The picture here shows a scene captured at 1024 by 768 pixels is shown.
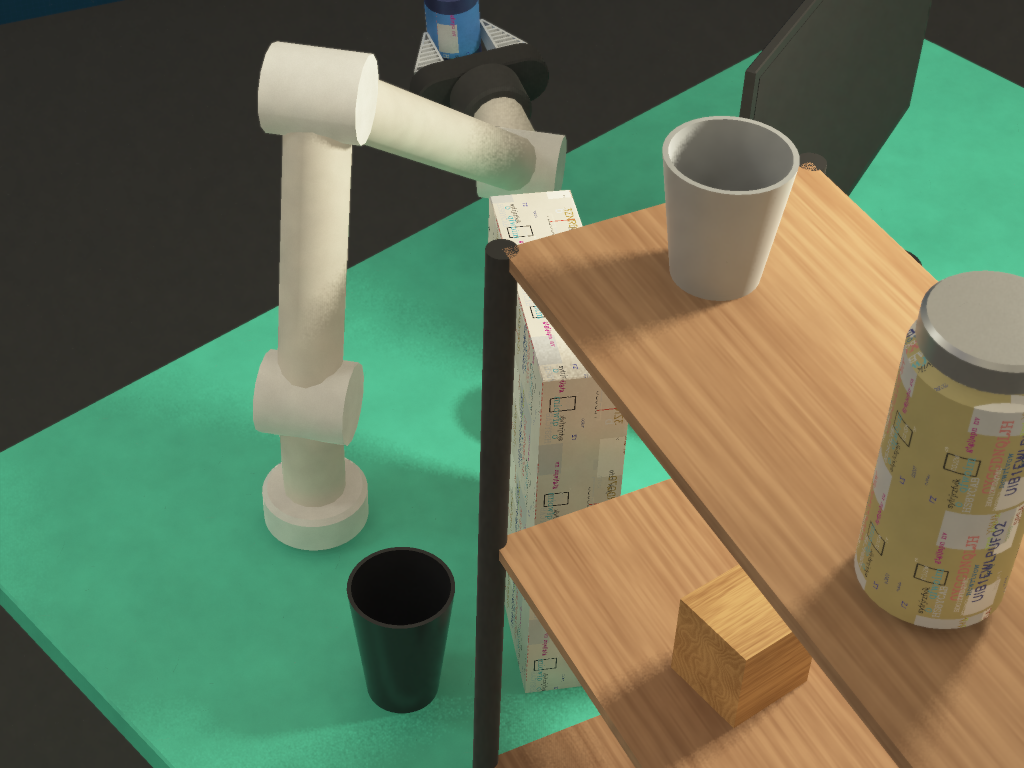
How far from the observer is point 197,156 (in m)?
3.412

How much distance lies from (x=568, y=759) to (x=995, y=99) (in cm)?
101.3

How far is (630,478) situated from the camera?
1481 mm

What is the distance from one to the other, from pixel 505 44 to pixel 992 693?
1067 millimetres

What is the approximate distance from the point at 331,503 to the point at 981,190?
31.37 inches

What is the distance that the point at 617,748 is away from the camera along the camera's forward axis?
1265 millimetres

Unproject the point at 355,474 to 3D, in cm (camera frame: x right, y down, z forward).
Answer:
(-12.6, 7.3, 142.5)

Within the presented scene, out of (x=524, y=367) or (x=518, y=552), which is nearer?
(x=518, y=552)

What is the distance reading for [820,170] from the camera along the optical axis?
1011 mm

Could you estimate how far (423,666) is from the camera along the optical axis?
4.118 feet

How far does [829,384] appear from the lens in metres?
0.875

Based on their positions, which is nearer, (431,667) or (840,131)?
(431,667)

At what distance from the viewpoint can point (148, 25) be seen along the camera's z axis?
3.764m

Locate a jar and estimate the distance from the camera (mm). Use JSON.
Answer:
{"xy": [951, 459], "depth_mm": 689}

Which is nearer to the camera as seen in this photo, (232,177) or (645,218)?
(645,218)

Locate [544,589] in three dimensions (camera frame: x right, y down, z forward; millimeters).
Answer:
(20, 125, 1072)

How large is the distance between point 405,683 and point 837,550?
0.540 m

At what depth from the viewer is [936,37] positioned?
382.3cm
